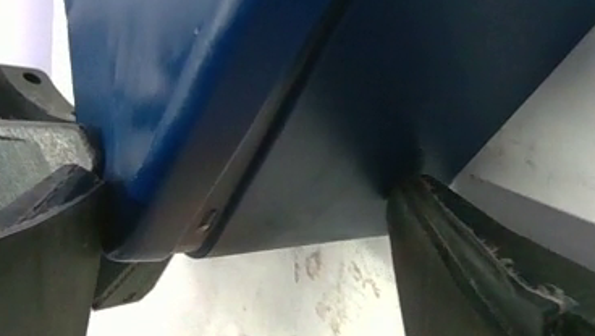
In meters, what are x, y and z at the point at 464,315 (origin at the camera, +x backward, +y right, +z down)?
(-0.102, 0.023, 0.020)

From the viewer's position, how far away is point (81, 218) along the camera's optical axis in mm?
124

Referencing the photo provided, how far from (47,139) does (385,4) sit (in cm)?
9.3

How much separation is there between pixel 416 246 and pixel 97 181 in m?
0.06

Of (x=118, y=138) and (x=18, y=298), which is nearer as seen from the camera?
(x=18, y=298)

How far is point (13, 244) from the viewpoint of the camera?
3.85 inches

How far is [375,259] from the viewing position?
0.614 ft

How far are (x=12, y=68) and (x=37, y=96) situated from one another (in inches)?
0.97

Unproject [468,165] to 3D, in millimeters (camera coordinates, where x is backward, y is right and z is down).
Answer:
(-152, 36, -1)

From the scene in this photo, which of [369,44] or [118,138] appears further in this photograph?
[118,138]

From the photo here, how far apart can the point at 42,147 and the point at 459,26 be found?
0.10m

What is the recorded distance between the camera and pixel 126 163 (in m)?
0.12

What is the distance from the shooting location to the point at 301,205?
0.14 m

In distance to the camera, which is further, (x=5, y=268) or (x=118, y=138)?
(x=118, y=138)

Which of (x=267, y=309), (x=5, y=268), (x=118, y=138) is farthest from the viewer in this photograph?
(x=267, y=309)

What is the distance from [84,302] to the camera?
0.13 m

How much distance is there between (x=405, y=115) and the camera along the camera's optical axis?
12.1 centimetres

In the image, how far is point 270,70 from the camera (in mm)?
96

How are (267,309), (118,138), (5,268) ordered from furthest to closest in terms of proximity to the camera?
(267,309)
(118,138)
(5,268)

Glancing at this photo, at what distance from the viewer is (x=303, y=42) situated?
9.4cm

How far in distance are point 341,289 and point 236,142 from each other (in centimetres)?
10.3

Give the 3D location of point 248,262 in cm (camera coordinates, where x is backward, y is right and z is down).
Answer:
(-25.9, -1.8, 3.4)
